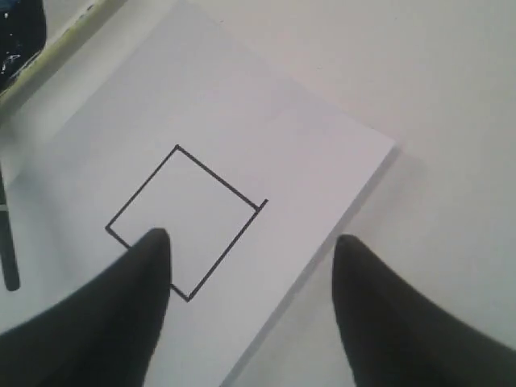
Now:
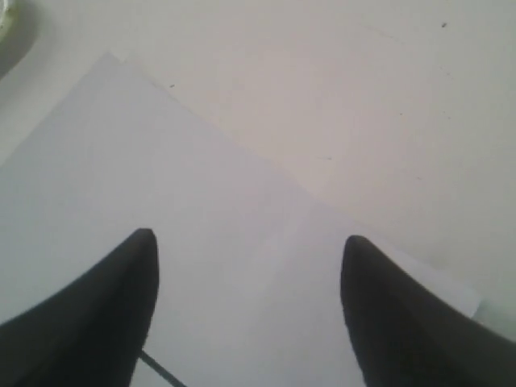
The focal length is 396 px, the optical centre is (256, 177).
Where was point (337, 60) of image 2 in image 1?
[329, 24]
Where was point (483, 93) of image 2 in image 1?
[420, 49]
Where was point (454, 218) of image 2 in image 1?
[391, 123]
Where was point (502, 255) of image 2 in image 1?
[416, 144]
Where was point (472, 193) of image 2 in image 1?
[404, 110]
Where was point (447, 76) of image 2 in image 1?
[399, 37]
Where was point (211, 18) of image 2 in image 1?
out of view
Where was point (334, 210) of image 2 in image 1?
[320, 117]
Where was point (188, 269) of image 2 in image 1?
[232, 147]
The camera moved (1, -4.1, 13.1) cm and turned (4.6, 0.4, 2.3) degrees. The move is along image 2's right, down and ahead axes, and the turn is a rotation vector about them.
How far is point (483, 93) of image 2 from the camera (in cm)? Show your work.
In image 1: (420, 49)
Lens distortion: small
Corrected for the turn = (420, 49) rotated by (-4.6, -0.4, -2.3) degrees = (409, 77)
Shift in x = 409 - 483 = -74 px
Pixels from centre = 409 - 256 = 153 px
Depth = (focal length · move right - pixels from centre · move ahead) / shift = (396 · 1 - 153 · 13.1) / (-74) = (396 - 2004.3) / (-74) = -1608.3 / (-74) = 21.7 cm
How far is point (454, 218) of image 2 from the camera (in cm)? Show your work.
In image 1: (391, 123)
Lens distortion: small
Corrected for the turn = (391, 123) rotated by (-4.6, -0.4, -2.3) degrees = (385, 150)
Shift in x = 385 - 454 = -69 px
Pixels from centre = 385 - 256 = 129 px
Depth = (focal length · move right - pixels from centre · move ahead) / shift = (396 · 1 - 129 · 13.1) / (-69) = (396 - 1689.9) / (-69) = -1293.9 / (-69) = 18.8 cm
